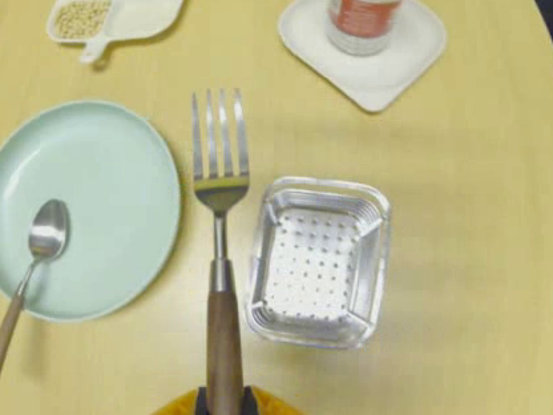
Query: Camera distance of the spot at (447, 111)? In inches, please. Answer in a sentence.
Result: I'd estimate 13.9 inches.
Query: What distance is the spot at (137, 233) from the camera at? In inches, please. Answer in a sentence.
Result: Its depth is about 13.2 inches.
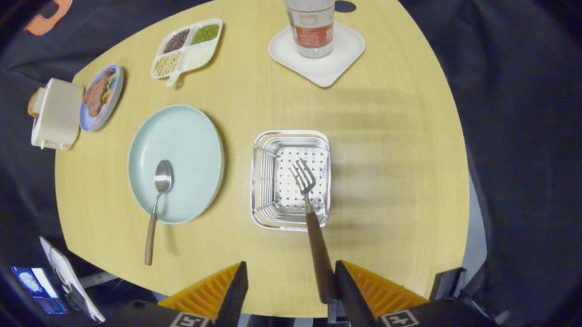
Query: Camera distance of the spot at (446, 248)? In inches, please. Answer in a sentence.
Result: I'd estimate 9.4 inches.
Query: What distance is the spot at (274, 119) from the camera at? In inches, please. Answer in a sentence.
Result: Its depth is about 12.2 inches.
